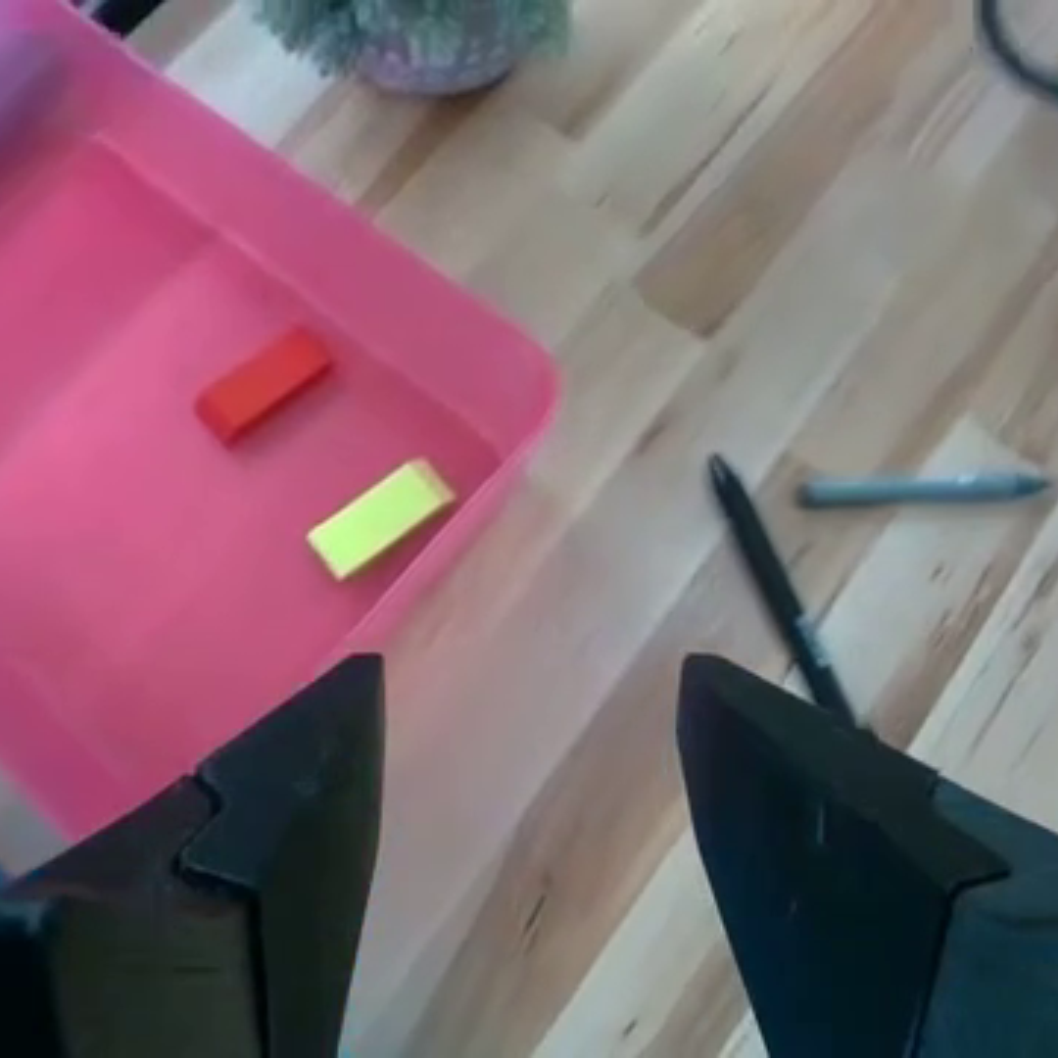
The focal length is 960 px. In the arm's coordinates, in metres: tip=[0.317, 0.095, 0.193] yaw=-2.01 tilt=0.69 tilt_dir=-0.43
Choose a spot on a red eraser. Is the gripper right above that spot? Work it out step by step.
Red eraser: pixel (289, 365)
Going straight down, the gripper lands at: (506, 813)
Offset right in the picture ≈ -0.075 m
Offset up in the picture ≈ 0.156 m
Picture right, in the arm's axes = (cos(yaw), sin(yaw)) = (cos(-2.01), sin(-2.01)) = (-0.425, -0.905)
Picture up, in the arm's axes = (-sin(yaw), cos(yaw)) = (0.905, -0.425)
Move = offset right * picture right + offset up * picture up = -0.075 * (-0.425, -0.905) + 0.156 * (0.905, -0.425) = (0.173, 0.002) m
New position = tip + move = (0.317, 0.095) + (0.173, 0.002) = (0.490, 0.097) m
Distance to move = sqrt(0.173^2 + 0.002^2) = 0.173 m
Lined up (within 0.02 m)? 0.173 >= 0.02, so no
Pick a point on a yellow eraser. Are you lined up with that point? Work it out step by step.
Yellow eraser: pixel (407, 498)
Going straight down, the gripper lands at: (506, 813)
Offset right in the picture ≈ -0.032 m
Offset up in the picture ≈ 0.104 m
Picture right, in the arm's axes = (cos(yaw), sin(yaw)) = (cos(-2.01), sin(-2.01)) = (-0.425, -0.905)
Picture up, in the arm's axes = (-sin(yaw), cos(yaw)) = (0.905, -0.425)
Move = offset right * picture right + offset up * picture up = -0.032 * (-0.425, -0.905) + 0.104 * (0.905, -0.425) = (0.108, -0.015) m
New position = tip + move = (0.317, 0.095) + (0.108, -0.015) = (0.425, 0.080) m
Distance to move = sqrt(0.108^2 + (-0.015)^2) = 0.109 m
Lined up (within 0.02 m)? 0.109 >= 0.02, so no
